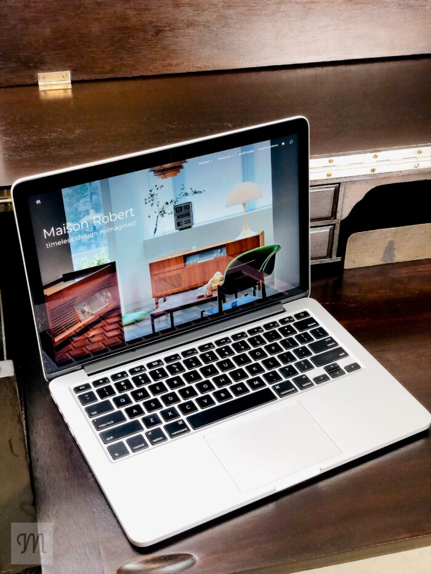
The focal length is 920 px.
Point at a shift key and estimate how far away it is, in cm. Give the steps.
Location: (120, 432)
Opposite edges: (101, 438), (141, 424)
Size in pixels = √((141 - 101)² + (438 - 424)²) = 42 px
Actual size ≈ 3.9 cm
Depth = focal length · actual size / size in pixels = 920 · 3.9 / 42 = 85.4 cm
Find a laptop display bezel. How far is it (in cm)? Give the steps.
Location: (145, 163)
Opposite edges: (22, 247), (308, 166)
Size in pixels = √((308 - 22)² + (247 - 166)²) = 297 px
Actual size ≈ 28.6 cm
Depth = focal length · actual size / size in pixels = 920 · 28.6 / 297 = 88.6 cm
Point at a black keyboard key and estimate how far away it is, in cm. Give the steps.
Location: (231, 408)
Opposite edges: (189, 423), (273, 393)
Size in pixels = √((273 - 189)² + (423 - 393)²) = 89 px
Actual size ≈ 8.6 cm
Depth = focal length · actual size / size in pixels = 920 · 8.6 / 89 = 88.9 cm
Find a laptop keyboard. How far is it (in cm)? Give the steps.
Location: (211, 382)
Opposite edges: (88, 419), (339, 342)
Size in pixels = √((339 - 88)² + (419 - 342)²) = 263 px
Actual size ≈ 26.0 cm
Depth = focal length · actual size / size in pixels = 920 · 26.0 / 263 = 91.0 cm
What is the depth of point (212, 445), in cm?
85.4
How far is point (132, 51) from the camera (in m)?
1.140
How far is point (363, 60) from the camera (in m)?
1.189
